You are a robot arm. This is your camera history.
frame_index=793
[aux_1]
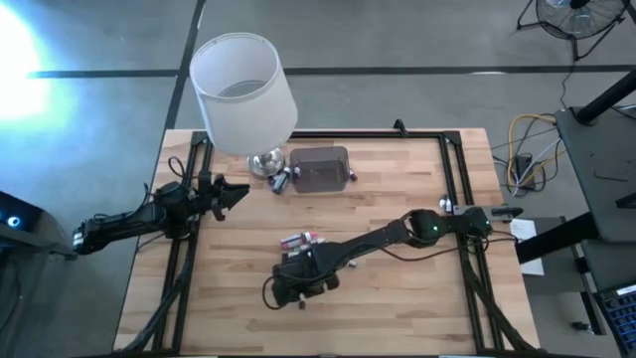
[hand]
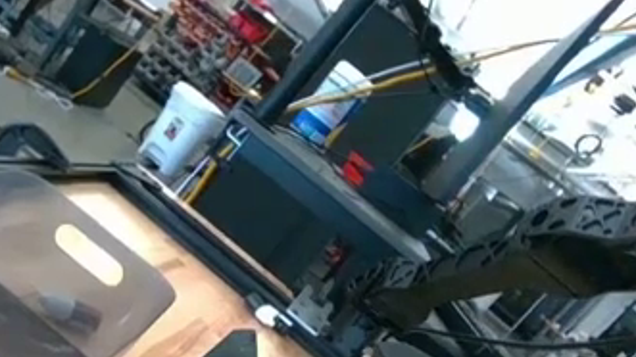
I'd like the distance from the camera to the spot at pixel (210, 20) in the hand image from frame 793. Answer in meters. ~3.64 m
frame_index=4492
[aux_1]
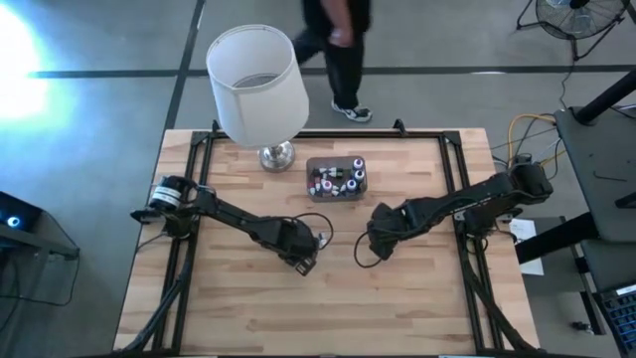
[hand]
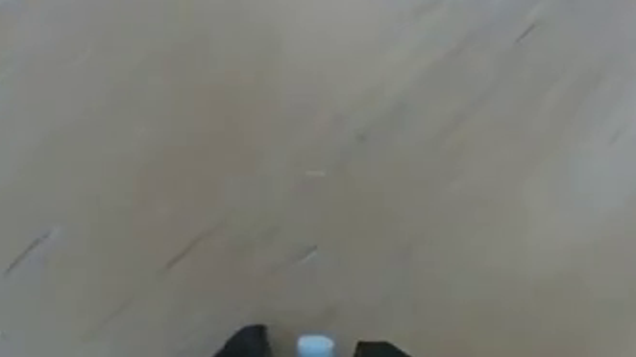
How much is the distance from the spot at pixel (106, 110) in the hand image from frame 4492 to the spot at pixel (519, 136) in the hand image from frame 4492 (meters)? ~0.07 m
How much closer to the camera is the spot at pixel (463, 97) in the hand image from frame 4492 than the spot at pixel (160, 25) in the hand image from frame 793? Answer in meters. 3.53 m
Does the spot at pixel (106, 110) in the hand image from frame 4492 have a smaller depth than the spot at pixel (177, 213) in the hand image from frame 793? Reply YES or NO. YES
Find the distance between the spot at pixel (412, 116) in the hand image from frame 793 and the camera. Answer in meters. ~1.40 m
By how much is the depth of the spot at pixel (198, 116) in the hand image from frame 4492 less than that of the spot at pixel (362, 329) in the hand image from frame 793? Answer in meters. 0.66 m
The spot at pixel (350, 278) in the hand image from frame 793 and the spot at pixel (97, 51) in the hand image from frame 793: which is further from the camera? the spot at pixel (97, 51) in the hand image from frame 793
